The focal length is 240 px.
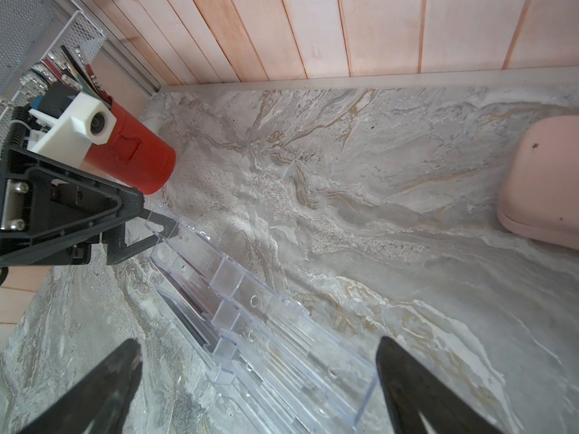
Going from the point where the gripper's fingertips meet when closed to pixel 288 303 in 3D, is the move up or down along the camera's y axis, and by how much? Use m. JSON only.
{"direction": "down", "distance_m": 0.027}

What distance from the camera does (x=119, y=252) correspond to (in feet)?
0.73

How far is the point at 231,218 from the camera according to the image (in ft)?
0.98

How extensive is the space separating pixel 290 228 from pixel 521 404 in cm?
18.9

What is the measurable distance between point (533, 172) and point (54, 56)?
463mm

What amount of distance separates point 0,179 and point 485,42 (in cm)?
39.0

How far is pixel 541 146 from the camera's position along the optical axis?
176 mm

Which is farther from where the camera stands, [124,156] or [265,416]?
[124,156]

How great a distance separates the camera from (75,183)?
137 mm

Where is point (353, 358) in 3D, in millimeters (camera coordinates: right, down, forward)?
(47, 102, 196)

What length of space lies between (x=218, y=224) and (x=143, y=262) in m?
0.14

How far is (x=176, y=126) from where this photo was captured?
433 mm

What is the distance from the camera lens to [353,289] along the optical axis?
0.21 metres

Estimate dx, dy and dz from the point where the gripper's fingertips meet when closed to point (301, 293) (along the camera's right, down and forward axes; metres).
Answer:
(0.021, 0.017, 0.135)

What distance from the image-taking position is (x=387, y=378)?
0.309 ft

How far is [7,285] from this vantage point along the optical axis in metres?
0.42

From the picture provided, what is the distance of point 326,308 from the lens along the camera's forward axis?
217 mm

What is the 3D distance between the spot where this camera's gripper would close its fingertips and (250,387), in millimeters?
155

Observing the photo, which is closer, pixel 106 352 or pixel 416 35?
pixel 416 35

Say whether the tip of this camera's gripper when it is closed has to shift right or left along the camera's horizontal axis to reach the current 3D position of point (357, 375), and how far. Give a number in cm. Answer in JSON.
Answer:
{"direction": "right", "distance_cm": 6.1}

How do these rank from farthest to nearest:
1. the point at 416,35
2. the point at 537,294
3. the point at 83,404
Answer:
the point at 416,35
the point at 537,294
the point at 83,404

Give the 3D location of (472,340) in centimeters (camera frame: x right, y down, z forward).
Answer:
(11.8, 7.6, 17.7)

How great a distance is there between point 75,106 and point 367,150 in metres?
0.27

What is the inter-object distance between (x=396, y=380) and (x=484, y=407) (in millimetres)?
122

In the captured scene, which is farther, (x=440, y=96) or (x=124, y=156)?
(x=124, y=156)

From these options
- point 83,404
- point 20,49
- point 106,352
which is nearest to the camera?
point 83,404

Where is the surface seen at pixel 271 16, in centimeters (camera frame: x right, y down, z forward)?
(-2.4, -23.5, 30.1)
